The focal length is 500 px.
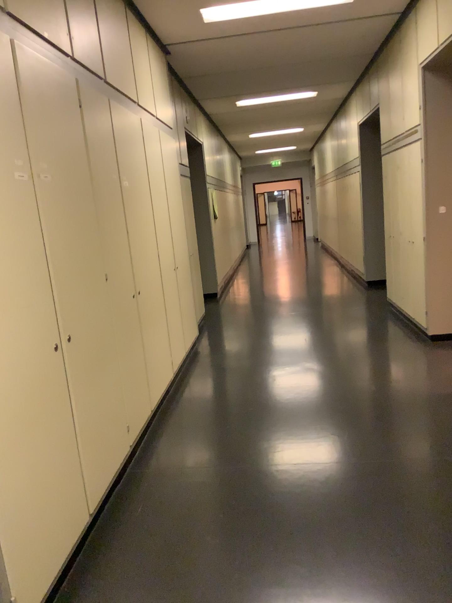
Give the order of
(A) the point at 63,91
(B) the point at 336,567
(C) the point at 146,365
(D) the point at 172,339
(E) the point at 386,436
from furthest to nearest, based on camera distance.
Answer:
(D) the point at 172,339
(C) the point at 146,365
(E) the point at 386,436
(A) the point at 63,91
(B) the point at 336,567

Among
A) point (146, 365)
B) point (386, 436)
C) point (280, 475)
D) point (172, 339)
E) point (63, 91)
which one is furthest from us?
point (172, 339)

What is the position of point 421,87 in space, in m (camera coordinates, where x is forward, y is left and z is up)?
(4.20, -1.65, 1.75)

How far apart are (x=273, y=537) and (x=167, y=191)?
312cm

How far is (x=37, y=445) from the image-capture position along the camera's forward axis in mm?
1814

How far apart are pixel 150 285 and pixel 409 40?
320 centimetres

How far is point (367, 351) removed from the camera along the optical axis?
4508 millimetres

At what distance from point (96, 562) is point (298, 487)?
39.9 inches

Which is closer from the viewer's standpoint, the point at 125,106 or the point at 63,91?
the point at 63,91

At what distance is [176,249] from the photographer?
4664 mm

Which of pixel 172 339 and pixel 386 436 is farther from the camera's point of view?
pixel 172 339

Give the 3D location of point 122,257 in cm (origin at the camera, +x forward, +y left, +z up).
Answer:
(297, 61, 23)

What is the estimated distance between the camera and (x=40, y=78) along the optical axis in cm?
210

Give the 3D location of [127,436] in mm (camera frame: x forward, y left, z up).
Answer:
(2881, 566, -814)

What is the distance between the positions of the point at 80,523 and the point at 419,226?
3622 millimetres

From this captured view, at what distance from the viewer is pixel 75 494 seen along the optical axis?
211 cm

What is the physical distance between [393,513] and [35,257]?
189 cm

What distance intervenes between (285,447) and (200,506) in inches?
27.4

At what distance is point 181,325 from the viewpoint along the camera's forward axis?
4.73 m

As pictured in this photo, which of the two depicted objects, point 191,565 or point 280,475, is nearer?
point 191,565

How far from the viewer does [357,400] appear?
11.5 ft

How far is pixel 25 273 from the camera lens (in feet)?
5.99

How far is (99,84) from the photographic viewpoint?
2.84 meters
